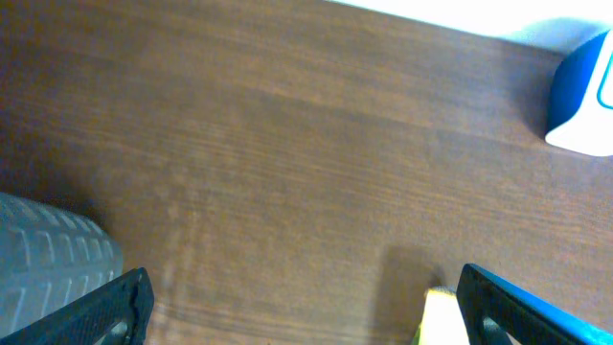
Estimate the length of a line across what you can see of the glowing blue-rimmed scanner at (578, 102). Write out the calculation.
Actual size: about 12.6 cm
Opposite edges: (578, 48), (578, 151)
Apparent size = 151 - 48 = 103 px
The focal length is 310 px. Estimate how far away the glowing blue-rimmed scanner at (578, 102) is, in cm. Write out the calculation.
Distance from the camera = focal length * actual size / apparent size = 310 * 12.6 / 103 = 37.9 cm
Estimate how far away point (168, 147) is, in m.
0.357
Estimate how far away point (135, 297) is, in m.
0.086
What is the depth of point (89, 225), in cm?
29.4
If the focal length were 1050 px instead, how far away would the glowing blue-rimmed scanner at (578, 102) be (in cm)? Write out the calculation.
Distance from the camera = focal length * actual size / apparent size = 1050 * 12.6 / 103 = 128.4 cm
